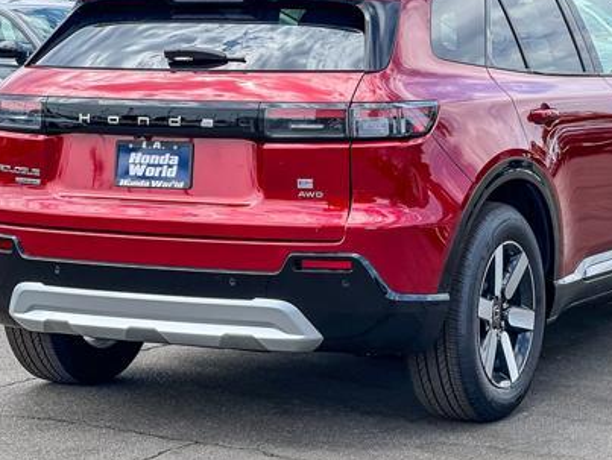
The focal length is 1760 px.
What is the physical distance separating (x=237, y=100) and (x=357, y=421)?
134 cm

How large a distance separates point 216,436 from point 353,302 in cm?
82

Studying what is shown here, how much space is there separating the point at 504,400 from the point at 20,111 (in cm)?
204

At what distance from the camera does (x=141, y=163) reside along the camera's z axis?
6096 mm

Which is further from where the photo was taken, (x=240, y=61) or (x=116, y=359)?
(x=116, y=359)

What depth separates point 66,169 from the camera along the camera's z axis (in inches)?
246

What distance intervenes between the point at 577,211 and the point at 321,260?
1560mm

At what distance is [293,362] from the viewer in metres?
7.51

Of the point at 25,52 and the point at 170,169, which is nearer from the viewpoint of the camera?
the point at 170,169

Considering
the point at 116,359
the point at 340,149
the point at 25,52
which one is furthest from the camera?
the point at 25,52

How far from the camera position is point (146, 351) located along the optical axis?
25.6 feet

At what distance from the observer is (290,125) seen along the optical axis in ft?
19.2

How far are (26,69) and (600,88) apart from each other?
2.36 m

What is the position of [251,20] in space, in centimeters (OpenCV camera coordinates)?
(-19, -74, 619)

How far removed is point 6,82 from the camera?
257 inches

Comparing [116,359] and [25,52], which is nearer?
[116,359]

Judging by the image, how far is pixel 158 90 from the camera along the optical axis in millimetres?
6057

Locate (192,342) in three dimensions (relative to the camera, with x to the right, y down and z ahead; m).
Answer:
(-0.39, 0.38, 5.99)

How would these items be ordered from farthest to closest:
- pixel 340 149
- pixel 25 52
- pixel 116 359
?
1. pixel 25 52
2. pixel 116 359
3. pixel 340 149

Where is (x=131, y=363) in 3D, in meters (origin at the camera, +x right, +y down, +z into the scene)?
(-0.74, 0.57, 7.53)

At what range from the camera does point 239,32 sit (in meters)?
6.18

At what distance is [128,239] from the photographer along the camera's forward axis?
6030 millimetres

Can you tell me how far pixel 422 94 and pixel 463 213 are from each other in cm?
44
